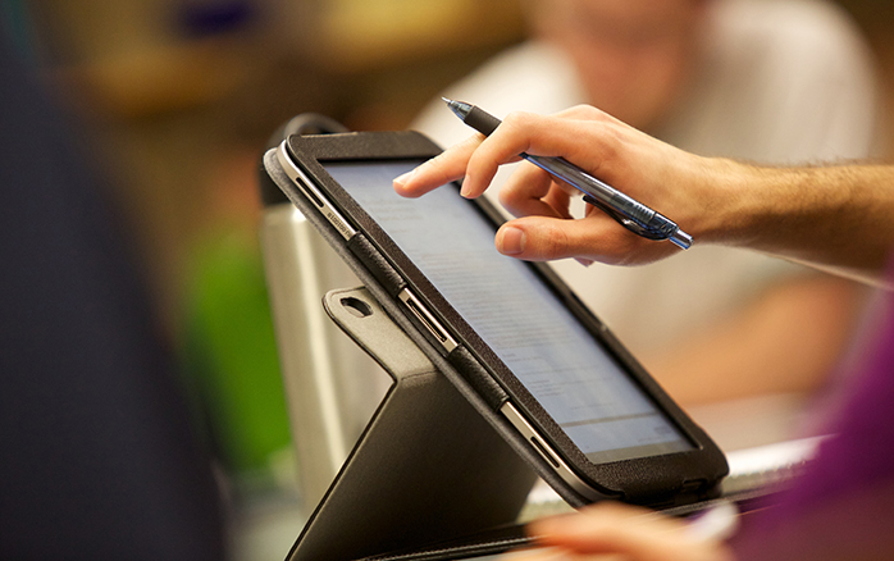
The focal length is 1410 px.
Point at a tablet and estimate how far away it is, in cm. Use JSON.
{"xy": [506, 324], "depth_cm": 66.3}
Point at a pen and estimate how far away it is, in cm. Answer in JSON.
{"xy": [585, 185], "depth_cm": 65.9}
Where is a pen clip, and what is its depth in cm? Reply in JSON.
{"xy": [626, 220], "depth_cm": 67.0}
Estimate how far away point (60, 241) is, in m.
0.430
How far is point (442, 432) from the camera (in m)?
0.631
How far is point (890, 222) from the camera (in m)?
0.779
